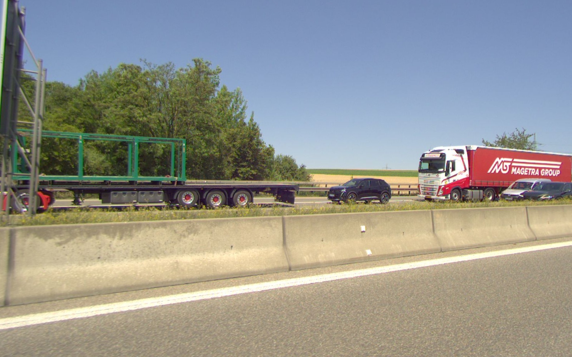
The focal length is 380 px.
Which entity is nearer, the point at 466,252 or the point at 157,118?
the point at 466,252

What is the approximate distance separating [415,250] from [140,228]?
498 cm

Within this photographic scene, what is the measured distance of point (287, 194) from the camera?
66.0ft

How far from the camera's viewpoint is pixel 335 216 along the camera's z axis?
6.67 metres

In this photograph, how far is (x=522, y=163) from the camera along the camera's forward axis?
29.8 m

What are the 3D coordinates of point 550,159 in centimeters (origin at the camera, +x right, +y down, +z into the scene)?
(2282, -156, 3176)

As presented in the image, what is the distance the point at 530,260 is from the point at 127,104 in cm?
3083

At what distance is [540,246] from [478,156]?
21.3m

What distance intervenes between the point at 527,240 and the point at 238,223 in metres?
7.18

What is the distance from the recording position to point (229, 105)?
4511 centimetres

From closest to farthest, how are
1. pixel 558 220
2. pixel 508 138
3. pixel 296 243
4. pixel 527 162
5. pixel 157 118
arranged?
pixel 296 243
pixel 558 220
pixel 527 162
pixel 157 118
pixel 508 138

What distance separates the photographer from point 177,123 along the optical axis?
119 feet

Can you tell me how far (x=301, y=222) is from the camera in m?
6.31

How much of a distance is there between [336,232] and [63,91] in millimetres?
39745

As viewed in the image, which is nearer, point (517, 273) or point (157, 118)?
point (517, 273)

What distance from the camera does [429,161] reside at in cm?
2815

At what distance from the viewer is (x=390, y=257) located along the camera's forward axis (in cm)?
680

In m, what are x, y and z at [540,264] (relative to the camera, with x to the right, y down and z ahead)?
(4.44, 1.45, 6.45)

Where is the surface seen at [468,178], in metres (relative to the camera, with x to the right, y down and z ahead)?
(13.16, -0.01, 26.88)

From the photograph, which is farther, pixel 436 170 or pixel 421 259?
pixel 436 170

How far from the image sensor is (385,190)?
77.8ft

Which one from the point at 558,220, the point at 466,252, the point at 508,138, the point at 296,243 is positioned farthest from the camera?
the point at 508,138

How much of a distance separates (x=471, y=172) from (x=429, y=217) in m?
21.8
